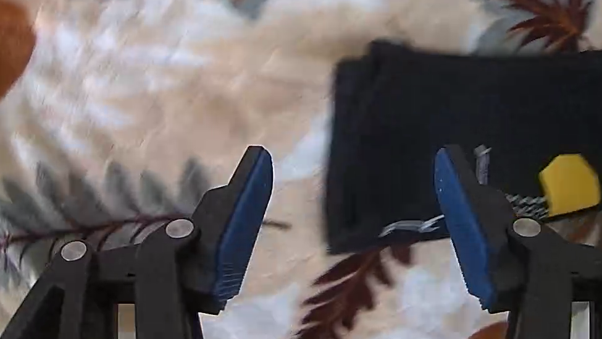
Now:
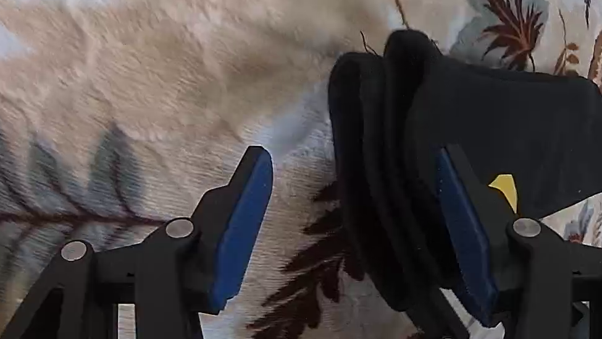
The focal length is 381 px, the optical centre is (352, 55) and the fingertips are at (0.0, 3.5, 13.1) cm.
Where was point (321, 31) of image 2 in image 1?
[321, 70]
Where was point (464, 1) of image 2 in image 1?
[478, 10]
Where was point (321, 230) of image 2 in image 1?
[361, 222]
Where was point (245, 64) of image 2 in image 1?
[270, 103]
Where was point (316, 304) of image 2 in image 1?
[368, 288]
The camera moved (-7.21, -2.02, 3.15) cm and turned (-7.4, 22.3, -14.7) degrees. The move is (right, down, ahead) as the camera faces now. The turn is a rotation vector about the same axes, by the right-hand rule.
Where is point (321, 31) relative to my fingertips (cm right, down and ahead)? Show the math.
In image 1: (321, 70)
Lens distortion: small
Corrected for the turn = (321, 70) rotated by (7.4, -22.3, 14.7) degrees = (163, -11)
Parallax in x = 163 − 321 = -158 px
Pixels from centre = 163 − 352 = -189 px
Depth = (focal length × move right − pixels from centre × move ahead) / parallax = (381 × (-7.21) − (-189) × 3.15) / (-158) = (-2747.01 − (-595.35)) / (-158) = -2151.66 / (-158) = 13.6 cm
Right of the camera = (x − centre x) × depth / focal length = (321 − 352) × 13.6 / 381 = -1.1 cm
Down from the camera = (y − centre y) × depth / focal length = (31 − 55) × 13.6 / 381 = -0.9 cm
Offset = (right, down, depth) − fingertips = (-1.1, -0.9, 13.6) − (0.0, 3.5, 13.1) = (-1.1, -4.4, 0.5) cm
Between the fingers? no
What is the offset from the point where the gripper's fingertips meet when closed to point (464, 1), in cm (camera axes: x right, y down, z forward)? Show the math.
In image 1: (478, 10)
Lens distortion: small
Corrected for the turn = (478, 10) rotated by (7.4, -22.3, 14.7) degrees = (341, -23)
Parallax in x = 341 − 464 = -123 px
Pixels from centre = 341 − 352 = -11 px
Depth = (focal length × move right − pixels from centre × move ahead) / parallax = (381 × (-7.21) − (-11) × 3.15) / (-123) = (-2747.01 − (-34.65)) / (-123) = -2712.36 / (-123) = 22.1 cm
Right of the camera ≈ 6.8 cm
Down from the camera ≈ -3.2 cm
Offset = (right, down, depth) − fingertips = (6.8, -3.2, 22.1) − (0.0, 3.5, 13.1) = (6.8, -6.7, 9.0) cm
Between the fingers? no
